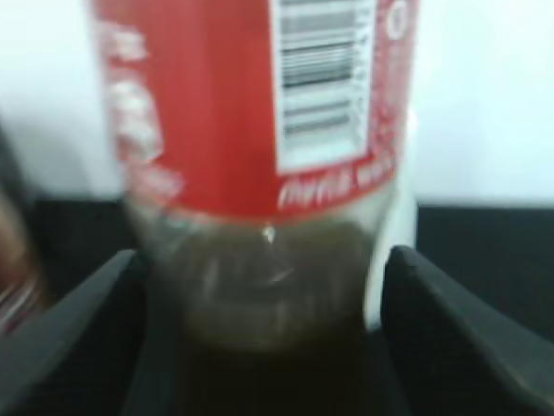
Input: Please tell me whether pixel (505, 222) or pixel (176, 338) is farther from the camera.
Output: Pixel (505, 222), I'd say.
Input: From the camera, how far is pixel (536, 263) in meters?
Output: 0.294 metres from the camera.
Input: What's the camera's distance to pixel (68, 215) in meters?
Output: Approximately 0.383 metres.
Input: Next, the distance between pixel (505, 222) and pixel (469, 255). Give it in meters.
Output: My estimate is 0.050 metres.
Input: Can you tell how far pixel (57, 238) is from the camera in meters?
Output: That's 0.357 metres.
Input: In this photo, does pixel (469, 255) lie less than 0.6 metres from the point the shot was taken from? Answer yes or no.
Output: yes
